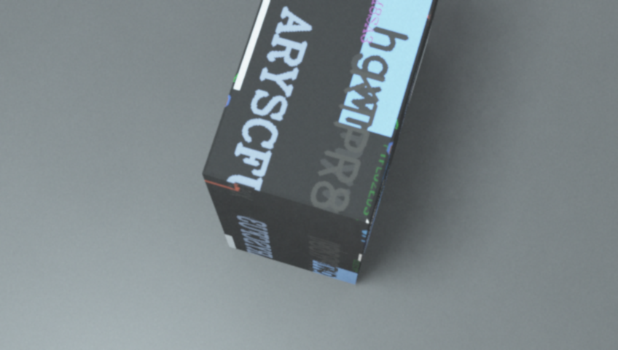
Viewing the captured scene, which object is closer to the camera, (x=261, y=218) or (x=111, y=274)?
(x=261, y=218)

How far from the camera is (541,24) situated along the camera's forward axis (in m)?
0.390

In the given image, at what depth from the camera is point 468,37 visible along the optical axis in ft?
1.277

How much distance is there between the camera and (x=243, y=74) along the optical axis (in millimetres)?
284

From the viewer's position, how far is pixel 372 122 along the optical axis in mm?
281

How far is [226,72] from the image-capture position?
386mm

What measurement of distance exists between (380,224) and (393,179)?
0.016m

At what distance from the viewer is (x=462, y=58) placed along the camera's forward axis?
387 millimetres

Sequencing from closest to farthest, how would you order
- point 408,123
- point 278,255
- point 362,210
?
point 362,210, point 278,255, point 408,123

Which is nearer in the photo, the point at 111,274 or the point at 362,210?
the point at 362,210

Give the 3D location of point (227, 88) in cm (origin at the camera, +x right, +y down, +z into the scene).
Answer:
(-2.8, -3.0, 38.5)

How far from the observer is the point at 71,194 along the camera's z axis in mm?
375

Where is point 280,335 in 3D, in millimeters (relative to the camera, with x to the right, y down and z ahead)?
(-9, 52, 363)

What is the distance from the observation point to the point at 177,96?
384 mm

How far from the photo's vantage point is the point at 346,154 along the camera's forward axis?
27.9 cm

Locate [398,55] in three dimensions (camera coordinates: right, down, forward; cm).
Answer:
(2.3, -3.1, 28.6)

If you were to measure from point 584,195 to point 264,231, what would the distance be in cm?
11.7

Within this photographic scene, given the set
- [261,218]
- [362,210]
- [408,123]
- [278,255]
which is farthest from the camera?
[408,123]

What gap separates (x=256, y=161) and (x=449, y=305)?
0.115 m

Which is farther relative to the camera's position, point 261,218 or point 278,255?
point 278,255

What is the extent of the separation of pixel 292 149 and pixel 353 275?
8.3 centimetres

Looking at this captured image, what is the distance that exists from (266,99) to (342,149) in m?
0.023

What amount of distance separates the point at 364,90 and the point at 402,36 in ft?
0.058
